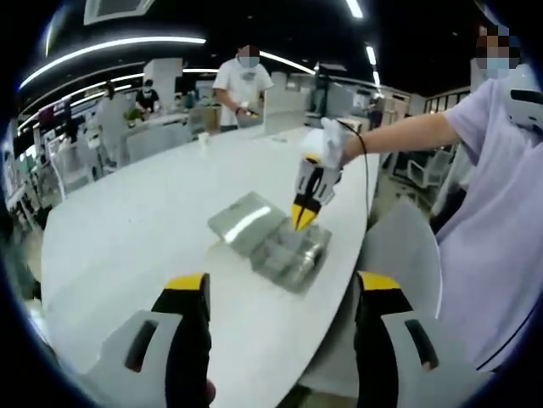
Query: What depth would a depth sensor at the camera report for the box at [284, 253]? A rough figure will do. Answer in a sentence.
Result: It's roughly 1 ft from the lens.
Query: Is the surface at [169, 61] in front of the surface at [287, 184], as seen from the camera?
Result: No
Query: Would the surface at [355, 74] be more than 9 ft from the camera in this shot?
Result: Yes
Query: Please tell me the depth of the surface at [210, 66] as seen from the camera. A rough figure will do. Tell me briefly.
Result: Estimated at 13 ft.
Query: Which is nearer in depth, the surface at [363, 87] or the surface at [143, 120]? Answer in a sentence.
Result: The surface at [143, 120] is closer.
